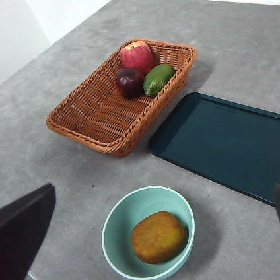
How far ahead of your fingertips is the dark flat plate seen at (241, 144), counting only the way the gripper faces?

approximately 34.2 cm

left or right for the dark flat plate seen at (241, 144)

right

